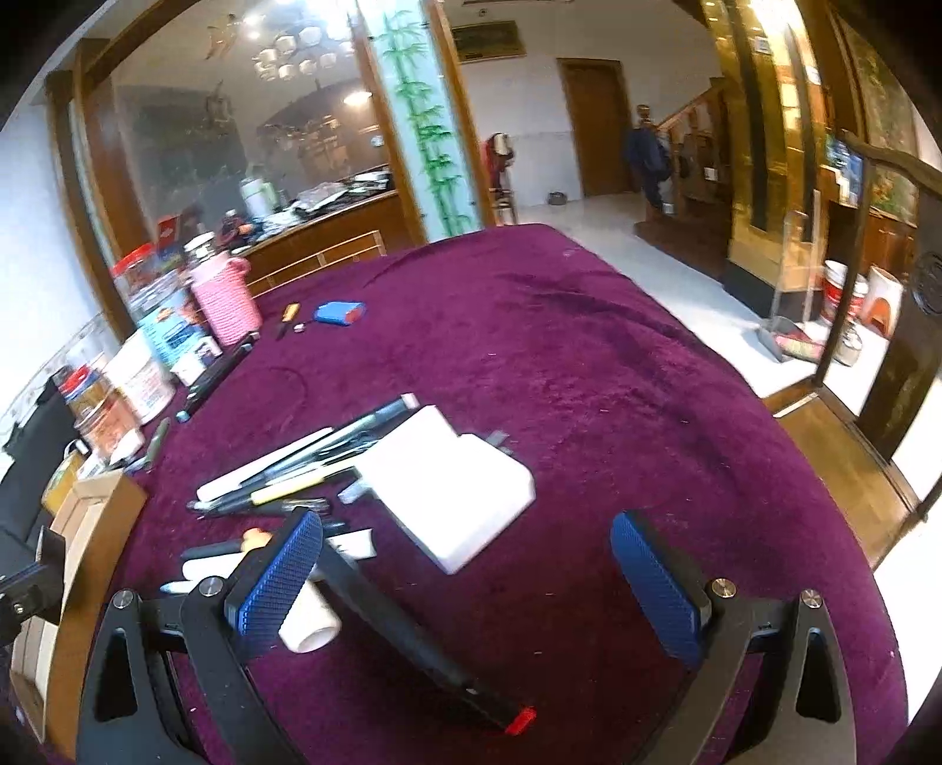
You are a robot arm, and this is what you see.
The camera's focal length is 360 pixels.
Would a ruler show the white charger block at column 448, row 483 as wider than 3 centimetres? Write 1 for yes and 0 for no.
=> 1
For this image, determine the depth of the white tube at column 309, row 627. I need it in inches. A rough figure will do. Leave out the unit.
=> 5
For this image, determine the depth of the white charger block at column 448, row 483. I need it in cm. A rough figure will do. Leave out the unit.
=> 17
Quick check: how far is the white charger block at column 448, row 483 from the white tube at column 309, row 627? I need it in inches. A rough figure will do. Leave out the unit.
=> 4
